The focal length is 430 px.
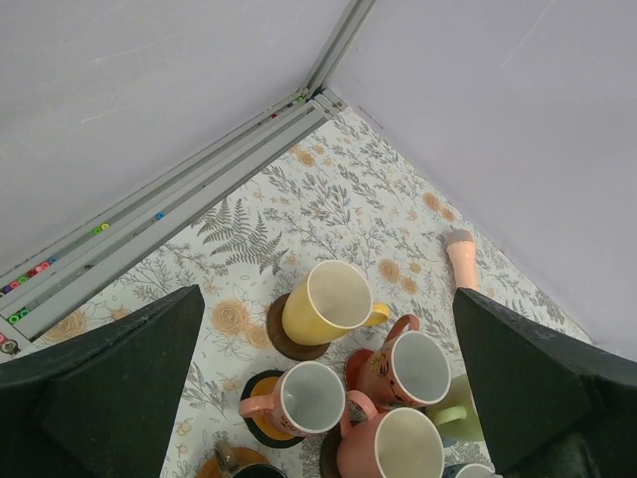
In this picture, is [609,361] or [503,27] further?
[503,27]

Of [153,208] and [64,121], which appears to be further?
[153,208]

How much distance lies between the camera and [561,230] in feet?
2.45

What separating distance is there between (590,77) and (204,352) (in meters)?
0.63

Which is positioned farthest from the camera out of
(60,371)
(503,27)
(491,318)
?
(503,27)

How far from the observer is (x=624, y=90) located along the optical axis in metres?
0.58

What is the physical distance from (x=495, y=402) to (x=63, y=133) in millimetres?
401

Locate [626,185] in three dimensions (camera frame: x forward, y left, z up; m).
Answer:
(0.649, -0.480, 0.083)

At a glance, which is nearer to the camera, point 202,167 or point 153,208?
point 153,208

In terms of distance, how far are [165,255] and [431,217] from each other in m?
0.47

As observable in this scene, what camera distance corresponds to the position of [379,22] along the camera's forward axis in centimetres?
71.3

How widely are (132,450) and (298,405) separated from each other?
16.06 inches

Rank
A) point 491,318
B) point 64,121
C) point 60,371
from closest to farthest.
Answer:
point 60,371, point 491,318, point 64,121

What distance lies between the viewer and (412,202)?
2.518 feet

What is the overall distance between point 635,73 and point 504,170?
0.23 metres

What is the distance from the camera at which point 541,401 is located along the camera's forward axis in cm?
8.6

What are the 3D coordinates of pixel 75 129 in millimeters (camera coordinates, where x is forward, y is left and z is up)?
(385, 215, 97)

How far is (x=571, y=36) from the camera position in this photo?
0.58 meters

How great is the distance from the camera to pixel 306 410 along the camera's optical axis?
1.530ft

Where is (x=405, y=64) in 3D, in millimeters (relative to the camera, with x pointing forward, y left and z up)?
(728, -148, 297)

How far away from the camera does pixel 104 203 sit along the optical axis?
535mm

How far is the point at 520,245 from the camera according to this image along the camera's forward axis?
0.81 meters

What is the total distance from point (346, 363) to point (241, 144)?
377mm
